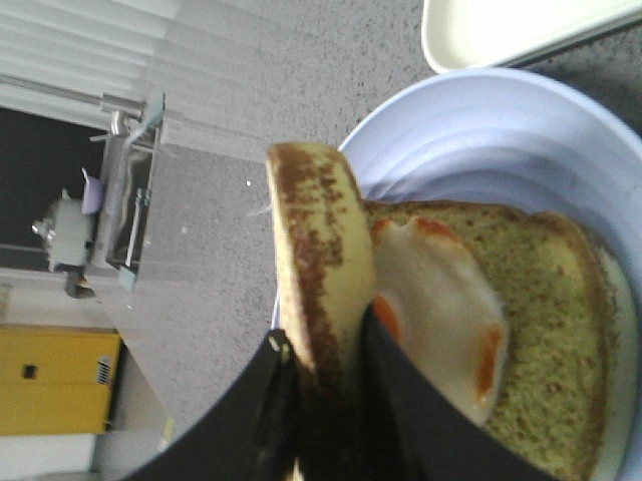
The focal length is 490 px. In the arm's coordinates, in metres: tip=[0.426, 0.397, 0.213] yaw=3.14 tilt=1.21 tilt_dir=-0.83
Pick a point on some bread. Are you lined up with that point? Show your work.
Bread: at (538, 260)
Spot straight below the gripper: (504, 375)
Offset right in the picture ≈ 0.014 m
Offset up in the picture ≈ 0.031 m
Picture right, in the arm's axes = (cos(yaw), sin(yaw)) = (cos(3.14), sin(3.14)) = (-1.000, 0.002)
Picture up, in the arm's axes = (-sin(yaw), cos(yaw)) = (-0.002, -1.000)
Move = offset right · picture right + offset up · picture up = 0.014 · (-1.000, 0.002) + 0.031 · (-0.002, -1.000) = (-0.014, -0.031) m
Goal = tip + move = (0.426, 0.397) + (-0.014, -0.031) = (0.412, 0.366) m
Length of the move = √((-0.014)² + (-0.031)²) = 0.034 m
Lined up (within 0.02 m)? 0.034 ≥ 0.02, so no
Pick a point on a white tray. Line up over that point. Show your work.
White tray: at (464, 32)
Spot straight below the gripper: (504, 375)
Offset right in the picture ≈ -0.011 m
Offset up in the picture ≈ 0.147 m
Picture right, in the arm's axes = (cos(yaw), sin(yaw)) = (cos(3.14), sin(3.14)) = (-1.000, 0.002)
Picture up, in the arm's axes = (-sin(yaw), cos(yaw)) = (-0.002, -1.000)
Move = offset right · picture right + offset up · picture up = -0.011 · (-1.000, 0.002) + 0.147 · (-0.002, -1.000) = (0.011, -0.147) m
Goal = tip + move = (0.426, 0.397) + (0.011, -0.147) = (0.437, 0.250) m
Length of the move = √(0.011² + (-0.147)²) = 0.147 m
Already lined up (within 0.02 m)? 0.147 ≥ 0.02, so no
